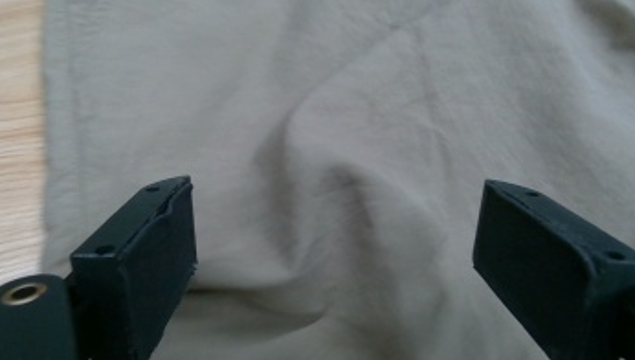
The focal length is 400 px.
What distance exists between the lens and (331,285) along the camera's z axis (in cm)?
12.8

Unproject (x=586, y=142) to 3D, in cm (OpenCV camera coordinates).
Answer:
(11.2, -1.6, 17.1)

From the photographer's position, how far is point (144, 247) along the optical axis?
0.229 feet

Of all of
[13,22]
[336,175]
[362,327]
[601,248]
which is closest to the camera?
[601,248]

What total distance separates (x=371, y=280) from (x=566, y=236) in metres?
0.067

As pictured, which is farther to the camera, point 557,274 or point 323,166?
point 323,166

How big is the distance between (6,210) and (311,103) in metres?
0.116

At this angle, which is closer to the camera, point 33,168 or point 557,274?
point 557,274

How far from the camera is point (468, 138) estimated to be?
0.168 metres

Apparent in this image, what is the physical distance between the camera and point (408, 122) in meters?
0.168

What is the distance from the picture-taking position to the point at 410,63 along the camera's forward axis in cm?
18.5

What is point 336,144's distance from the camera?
154 millimetres

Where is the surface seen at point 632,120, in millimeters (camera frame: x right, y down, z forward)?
(141, -27, 186)

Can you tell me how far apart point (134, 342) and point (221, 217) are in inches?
2.85

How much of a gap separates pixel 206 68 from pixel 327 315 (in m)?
0.114

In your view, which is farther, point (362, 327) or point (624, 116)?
point (624, 116)

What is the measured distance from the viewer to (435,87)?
0.178 metres

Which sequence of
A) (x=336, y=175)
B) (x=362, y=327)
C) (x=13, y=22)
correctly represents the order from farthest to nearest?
(x=13, y=22) > (x=336, y=175) > (x=362, y=327)

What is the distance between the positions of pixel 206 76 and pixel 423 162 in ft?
0.320

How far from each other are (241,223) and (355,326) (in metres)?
0.050

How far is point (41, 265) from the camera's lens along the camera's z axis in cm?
12.0

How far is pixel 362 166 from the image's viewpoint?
14.8 centimetres

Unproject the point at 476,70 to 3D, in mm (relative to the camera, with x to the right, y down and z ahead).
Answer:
(72, -50, 186)
